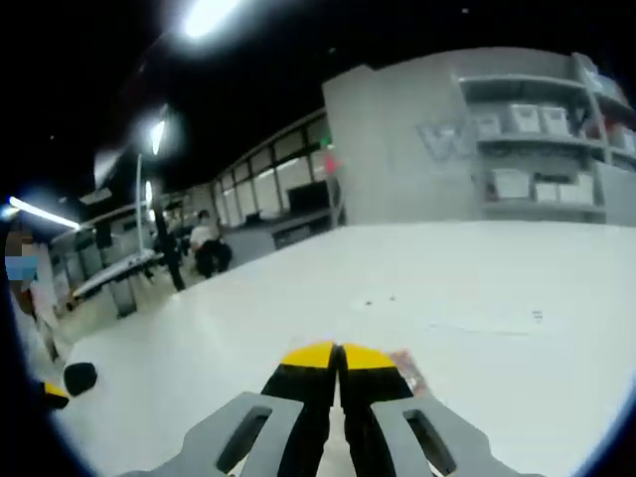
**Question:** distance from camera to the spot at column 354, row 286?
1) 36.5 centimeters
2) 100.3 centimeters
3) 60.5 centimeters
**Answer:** 1) 36.5 centimeters

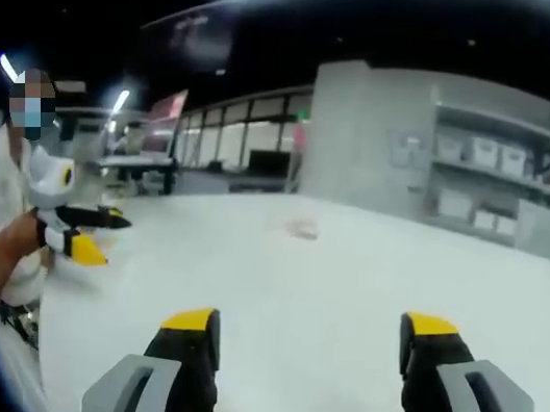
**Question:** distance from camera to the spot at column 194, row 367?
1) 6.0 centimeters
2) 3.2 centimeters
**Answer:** 1) 6.0 centimeters

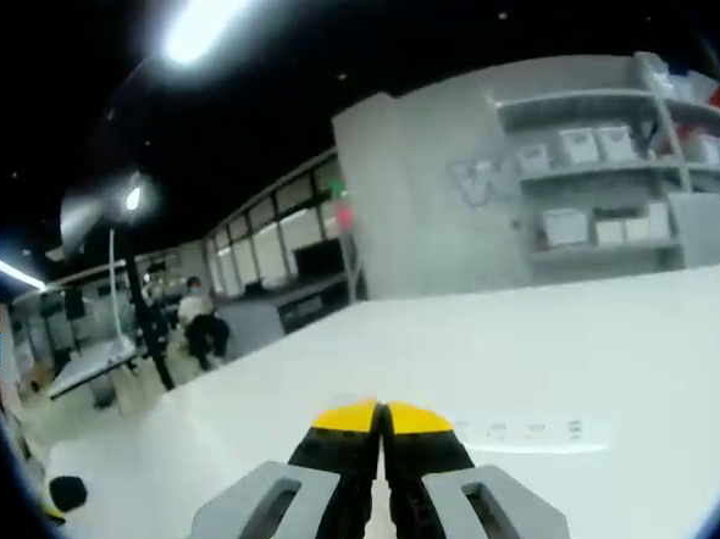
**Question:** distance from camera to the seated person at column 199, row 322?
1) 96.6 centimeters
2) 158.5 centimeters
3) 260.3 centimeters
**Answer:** 3) 260.3 centimeters

